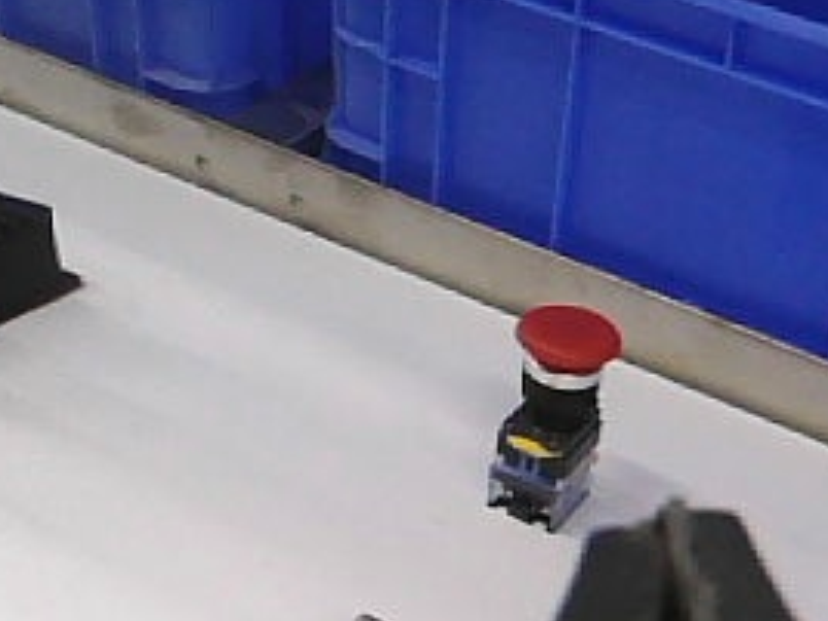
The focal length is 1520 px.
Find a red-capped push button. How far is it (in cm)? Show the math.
Position in the image: (570, 338)
Endpoints: (520, 341), (622, 341)
Size in pixels = 622 − 520 = 102 px
Actual size ≈ 3.7 cm
Depth = focal length × actual size ÷ size in pixels = 1520 × 3.7 ÷ 102 = 55.1 cm
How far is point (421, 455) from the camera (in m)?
0.591
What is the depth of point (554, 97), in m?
0.655
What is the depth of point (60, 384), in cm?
59.2
